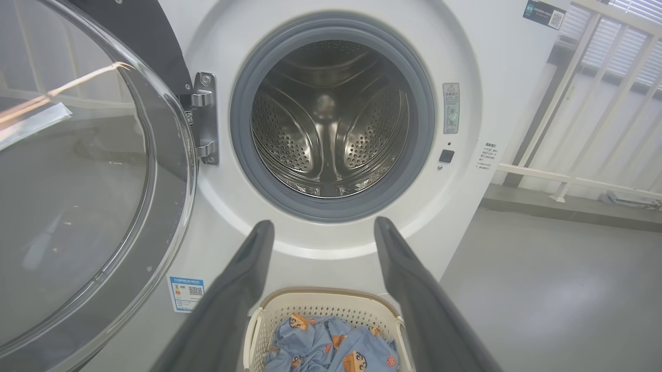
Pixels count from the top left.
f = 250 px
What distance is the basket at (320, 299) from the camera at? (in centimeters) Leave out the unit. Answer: 53.7
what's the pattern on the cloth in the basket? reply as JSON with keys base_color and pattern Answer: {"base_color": "blue", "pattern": "orange cartoon-like prints"}
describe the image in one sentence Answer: A gripper points at a white front-loading washer with its door open and its drum empty, with a basket of blue printed fabric below.
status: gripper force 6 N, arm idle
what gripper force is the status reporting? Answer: 6 N
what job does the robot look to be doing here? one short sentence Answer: It appears to be doing the laundry at a washing machine.
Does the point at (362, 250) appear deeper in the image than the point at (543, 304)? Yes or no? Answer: no
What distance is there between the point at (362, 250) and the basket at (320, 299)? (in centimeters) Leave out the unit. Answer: 14.2
